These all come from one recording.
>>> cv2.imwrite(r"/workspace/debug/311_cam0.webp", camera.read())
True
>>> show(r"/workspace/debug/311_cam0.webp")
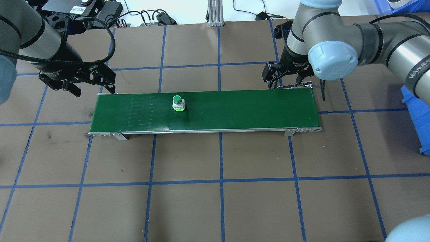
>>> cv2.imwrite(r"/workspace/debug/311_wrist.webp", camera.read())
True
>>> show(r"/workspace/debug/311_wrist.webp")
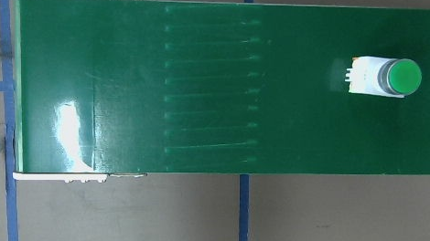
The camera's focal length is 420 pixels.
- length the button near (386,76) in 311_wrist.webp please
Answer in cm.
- About 6.3 centimeters
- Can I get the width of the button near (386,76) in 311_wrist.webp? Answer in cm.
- About 3.1 centimeters
